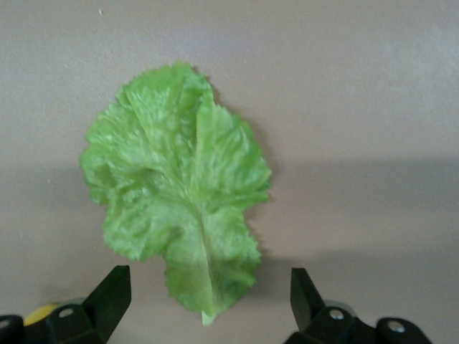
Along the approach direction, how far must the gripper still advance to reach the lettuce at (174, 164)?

0.020 m

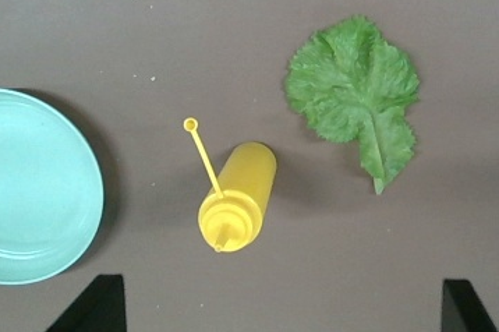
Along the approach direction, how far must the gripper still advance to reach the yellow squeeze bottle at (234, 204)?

0.226 m

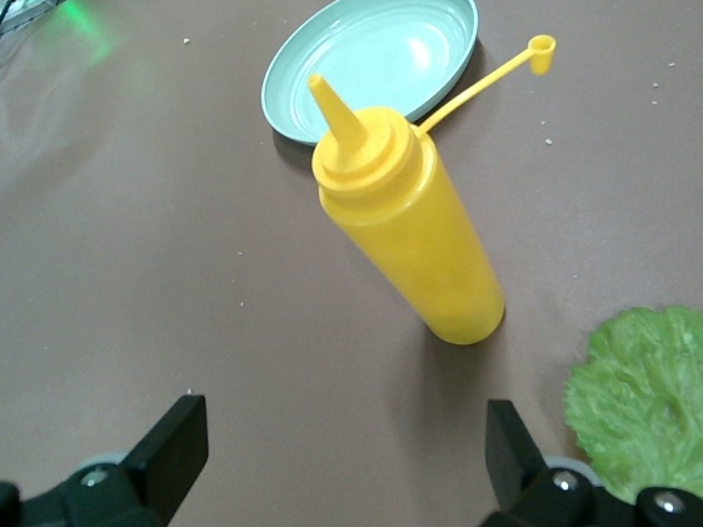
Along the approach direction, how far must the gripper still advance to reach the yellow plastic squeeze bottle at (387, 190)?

0.008 m

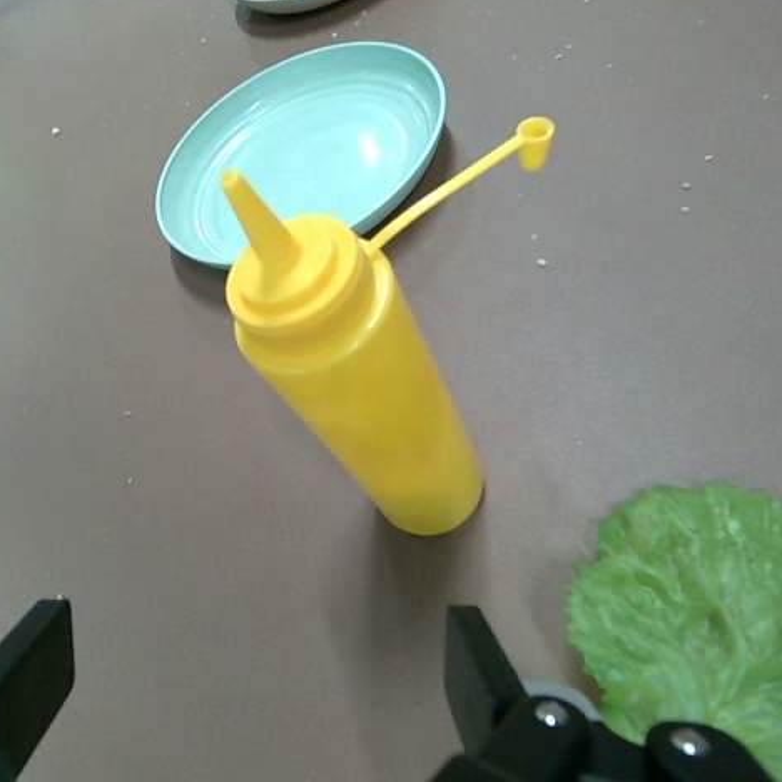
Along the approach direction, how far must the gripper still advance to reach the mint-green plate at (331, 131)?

0.298 m

